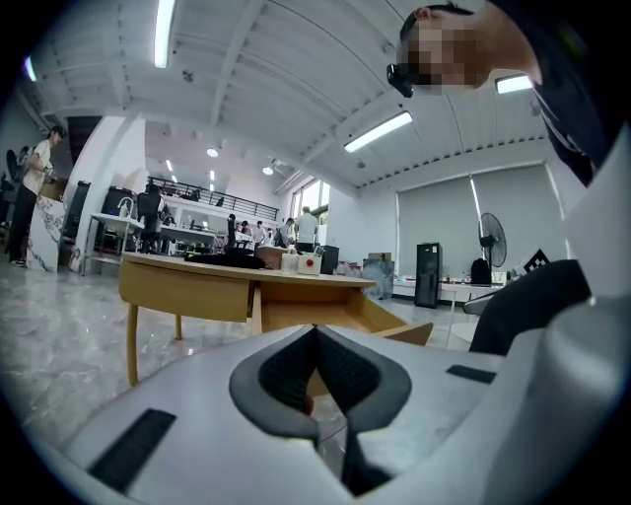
depth at the drawer at column 389, row 319: 0.36 m
depth reading for the point at column 397, row 177: 3.27 m
the point at column 379, row 149 depth estimate: 2.59 m
z offset the point at column 271, row 196 from the point at column 443, row 230: 4.02 m
the point at column 333, row 178 z distance from camera: 3.63 m
depth reading for the point at column 322, row 288: 0.53 m
